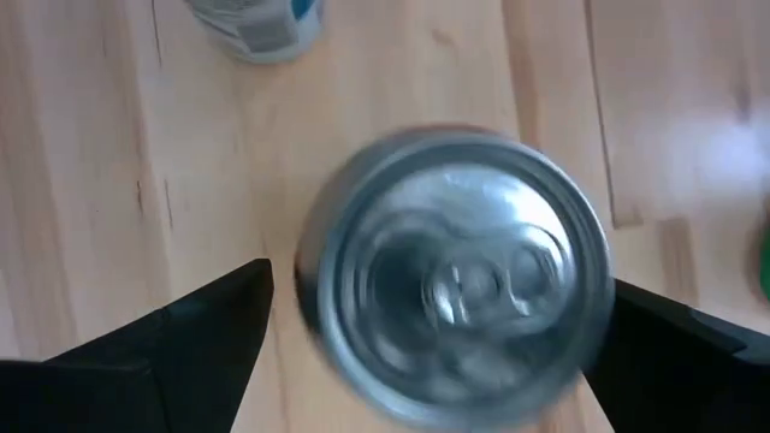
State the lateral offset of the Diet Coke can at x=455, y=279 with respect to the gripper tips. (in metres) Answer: Right by 0.002 meters.
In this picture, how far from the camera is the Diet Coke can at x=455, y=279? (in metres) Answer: 0.068 meters.
